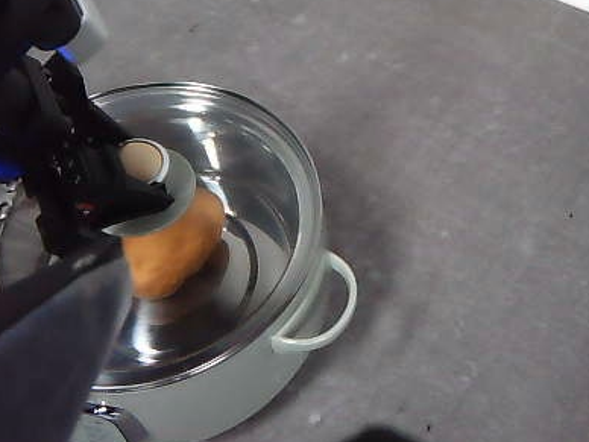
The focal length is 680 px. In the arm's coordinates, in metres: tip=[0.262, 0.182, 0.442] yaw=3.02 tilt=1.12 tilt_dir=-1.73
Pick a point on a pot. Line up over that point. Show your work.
Pot: pixel (220, 382)
Going straight down, the gripper lands: below the picture
Gap right in the picture ≈ -0.064 m
Gap up in the picture ≈ 0.101 m
Picture right, in the arm's axes = (cos(yaw), sin(yaw)) = (cos(3.02), sin(3.02)) = (-0.993, 0.121)
Picture up, in the arm's axes = (-sin(yaw), cos(yaw)) = (-0.121, -0.993)
Move = gap right × picture right + gap up × picture up = -0.064 × (-0.993, 0.121) + 0.101 × (-0.121, -0.993) = (0.051, -0.108) m
New position = tip + move = (0.262, 0.182) + (0.051, -0.108) = (0.313, 0.074) m
Distance to move = √(0.051² + (-0.108)²) = 0.119 m
Lined up before the move (within 0.02 m)? 0.119 ≥ 0.02, so no
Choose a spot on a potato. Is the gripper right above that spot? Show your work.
Potato: pixel (176, 243)
Going straight down, the gripper lands: below the picture
Gap right in the picture ≈ -0.111 m
Gap up in the picture ≈ 0.202 m
Picture right, in the arm's axes = (cos(yaw), sin(yaw)) = (cos(3.02), sin(3.02)) = (-0.993, 0.121)
Picture up, in the arm's axes = (-sin(yaw), cos(yaw)) = (-0.121, -0.993)
Move = gap right × picture right + gap up × picture up = -0.111 × (-0.993, 0.121) + 0.202 × (-0.121, -0.993) = (0.086, -0.214) m
New position = tip + move = (0.262, 0.182) + (0.086, -0.214) = (0.348, -0.032) m
Distance to move = √(0.086² + (-0.214)²) = 0.231 m
Lined up (within 0.02 m)? 0.231 ≥ 0.02, so no
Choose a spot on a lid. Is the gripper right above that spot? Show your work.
Lid: pixel (252, 169)
Going straight down, the gripper lands: below the picture
Gap right in the picture ≈ -0.065 m
Gap up in the picture ≈ 0.266 m
Picture right, in the arm's axes = (cos(yaw), sin(yaw)) = (cos(3.02), sin(3.02)) = (-0.993, 0.121)
Picture up, in the arm's axes = (-sin(yaw), cos(yaw)) = (-0.121, -0.993)
Move = gap right × picture right + gap up × picture up = -0.065 × (-0.993, 0.121) + 0.266 × (-0.121, -0.993) = (0.032, -0.272) m
New position = tip + move = (0.262, 0.182) + (0.032, -0.272) = (0.294, -0.090) m
Distance to move = √(0.032² + (-0.272)²) = 0.274 m
Lined up (within 0.02 m)? 0.274 ≥ 0.02, so no
